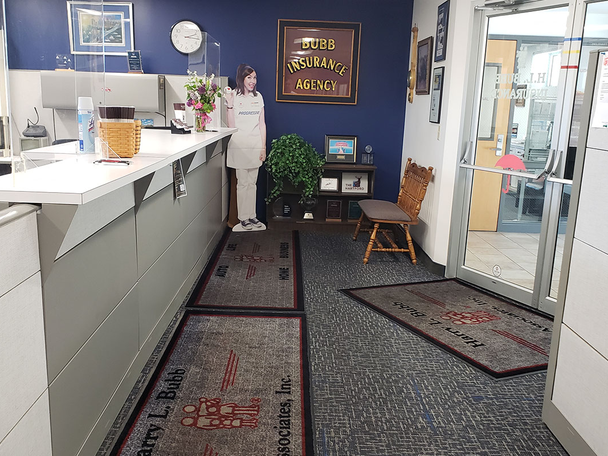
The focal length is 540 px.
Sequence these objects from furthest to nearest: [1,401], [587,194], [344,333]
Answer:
[344,333] → [587,194] → [1,401]

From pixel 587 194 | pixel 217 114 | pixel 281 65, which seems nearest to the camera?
pixel 587 194

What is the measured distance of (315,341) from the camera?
130 inches

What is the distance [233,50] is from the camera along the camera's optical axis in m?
5.99

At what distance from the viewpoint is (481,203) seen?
440 cm

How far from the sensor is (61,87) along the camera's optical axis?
4576mm

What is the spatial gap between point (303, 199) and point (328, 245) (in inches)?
28.1

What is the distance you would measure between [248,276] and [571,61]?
286 centimetres

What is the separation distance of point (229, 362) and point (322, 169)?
330 centimetres

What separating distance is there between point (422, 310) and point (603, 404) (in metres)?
1.84

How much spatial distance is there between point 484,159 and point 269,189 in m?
2.64

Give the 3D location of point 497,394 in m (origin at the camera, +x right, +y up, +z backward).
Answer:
(0.99, -0.86, -2.76)

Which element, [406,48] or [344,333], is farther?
[406,48]

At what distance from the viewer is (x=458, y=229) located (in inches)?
179

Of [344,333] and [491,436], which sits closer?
[491,436]

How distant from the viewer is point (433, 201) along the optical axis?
4864 millimetres

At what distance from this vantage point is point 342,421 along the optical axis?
8.09 feet

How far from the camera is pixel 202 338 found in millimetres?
3267

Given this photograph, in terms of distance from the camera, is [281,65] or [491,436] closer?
[491,436]

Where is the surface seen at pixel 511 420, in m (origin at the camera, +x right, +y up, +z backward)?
(0.98, -0.91, -2.52)

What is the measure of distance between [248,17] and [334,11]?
3.14 feet

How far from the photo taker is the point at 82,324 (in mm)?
1966

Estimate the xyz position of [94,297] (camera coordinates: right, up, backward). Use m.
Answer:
(-0.81, -0.27, -2.08)
